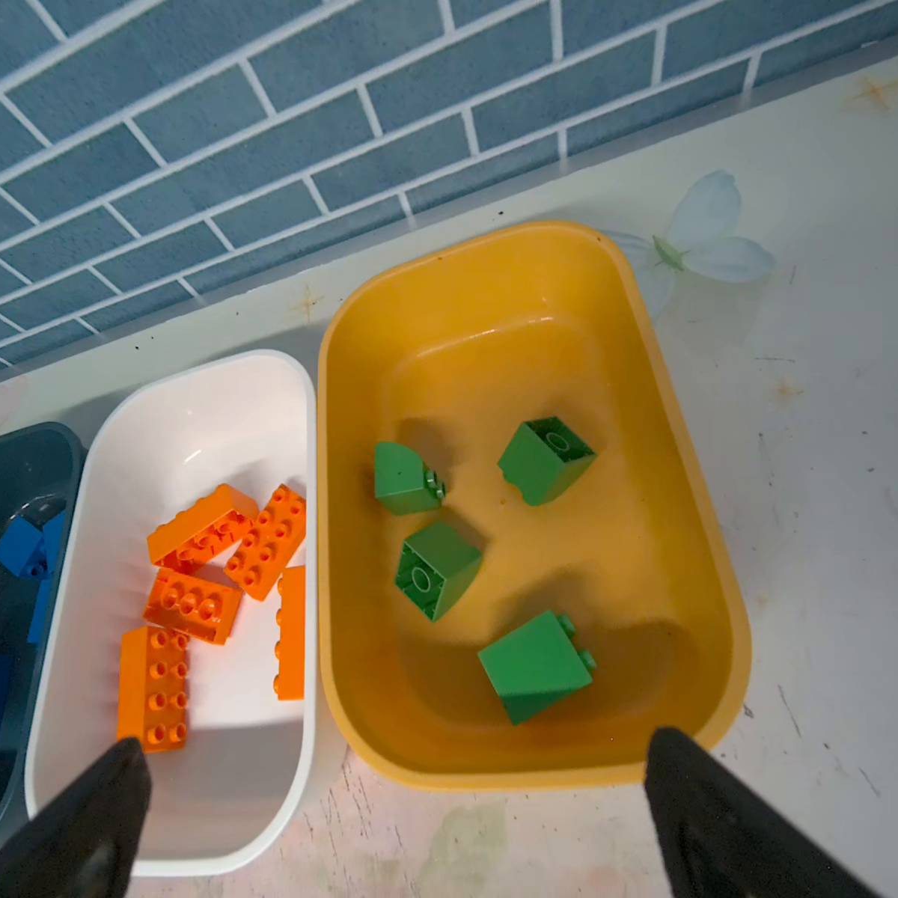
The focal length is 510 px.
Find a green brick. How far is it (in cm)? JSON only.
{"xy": [546, 456], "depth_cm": 25.3}
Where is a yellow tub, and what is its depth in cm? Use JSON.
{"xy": [501, 331], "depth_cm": 32.0}
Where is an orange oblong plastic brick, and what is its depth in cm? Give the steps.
Position in the image: (207, 528)
Endpoints: (156, 564), (250, 497)
Size in the image = sqrt((250 - 156)^2 + (564 - 497)^2) = 115 px
Physical size: about 7.2 cm
Distance = focal length * physical size / size in the image = 510 * 7.2 / 115 = 31.9 cm
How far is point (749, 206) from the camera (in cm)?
30.3
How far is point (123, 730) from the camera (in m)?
0.280
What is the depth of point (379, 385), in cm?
33.0
